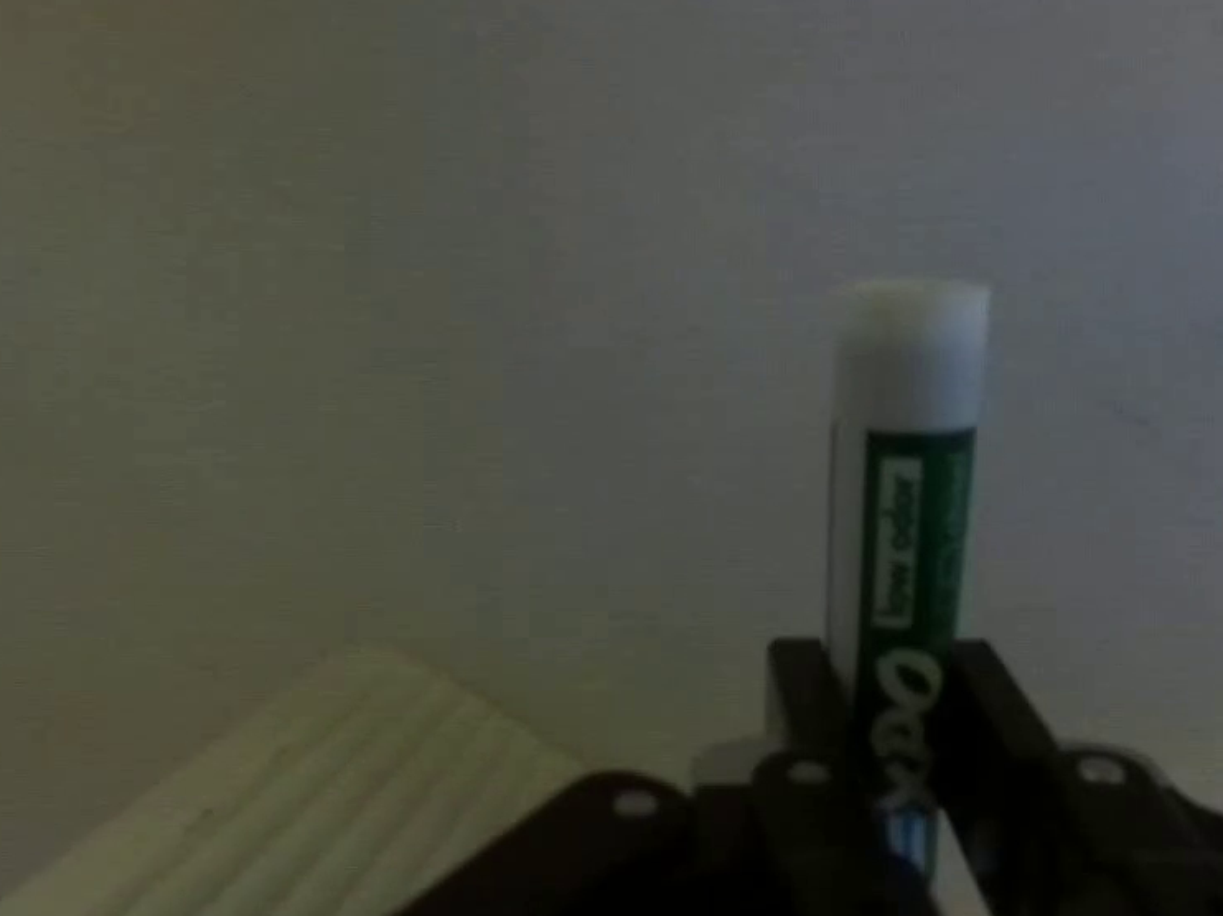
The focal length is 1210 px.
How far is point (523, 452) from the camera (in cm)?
22.6
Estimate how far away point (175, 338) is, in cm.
23.0
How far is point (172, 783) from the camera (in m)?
0.184
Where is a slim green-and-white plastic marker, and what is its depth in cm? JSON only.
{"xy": [913, 328], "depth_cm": 14.4}
